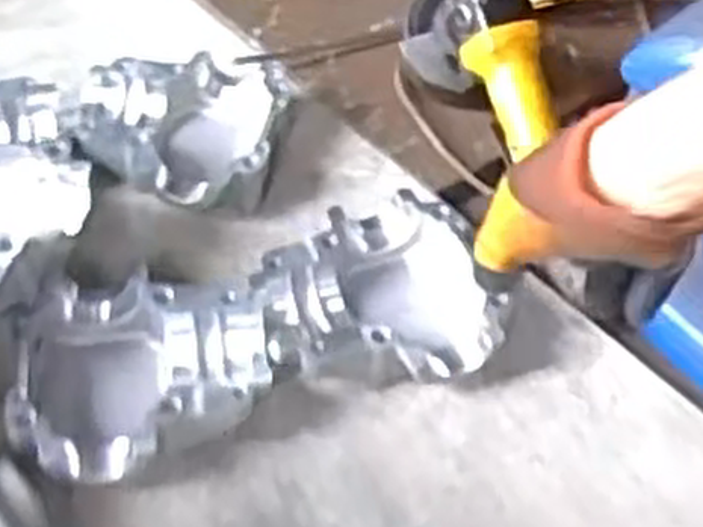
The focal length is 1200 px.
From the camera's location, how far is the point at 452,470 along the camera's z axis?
696 mm

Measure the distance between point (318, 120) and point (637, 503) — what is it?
1.210 ft

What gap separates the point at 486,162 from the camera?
0.888 meters

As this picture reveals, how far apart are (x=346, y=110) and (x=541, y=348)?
0.836ft

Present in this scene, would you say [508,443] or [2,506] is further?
[508,443]

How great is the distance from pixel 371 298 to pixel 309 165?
0.432ft

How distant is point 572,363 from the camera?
0.758 m

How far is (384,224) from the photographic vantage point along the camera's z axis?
2.620 feet

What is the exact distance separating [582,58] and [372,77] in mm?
188

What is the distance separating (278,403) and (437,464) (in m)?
0.101

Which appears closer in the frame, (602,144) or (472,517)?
(602,144)

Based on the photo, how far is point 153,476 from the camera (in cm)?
68.9

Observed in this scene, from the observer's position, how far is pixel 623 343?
76.5cm

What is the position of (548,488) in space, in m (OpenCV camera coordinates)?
(0.110, 0.125, 0.693)

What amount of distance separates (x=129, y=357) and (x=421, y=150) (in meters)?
0.273

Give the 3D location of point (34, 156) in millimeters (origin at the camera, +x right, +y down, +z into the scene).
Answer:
(-200, -68, 748)

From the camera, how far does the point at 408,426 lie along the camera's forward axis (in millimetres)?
718

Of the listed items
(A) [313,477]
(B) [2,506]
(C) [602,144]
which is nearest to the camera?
(C) [602,144]

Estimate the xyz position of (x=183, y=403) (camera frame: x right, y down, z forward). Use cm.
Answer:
(-9.5, 7.8, 68.3)

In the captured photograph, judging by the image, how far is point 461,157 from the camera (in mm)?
908

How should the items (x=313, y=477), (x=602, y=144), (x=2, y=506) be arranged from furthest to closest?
(x=313, y=477)
(x=2, y=506)
(x=602, y=144)

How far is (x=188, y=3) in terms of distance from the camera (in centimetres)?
98.5
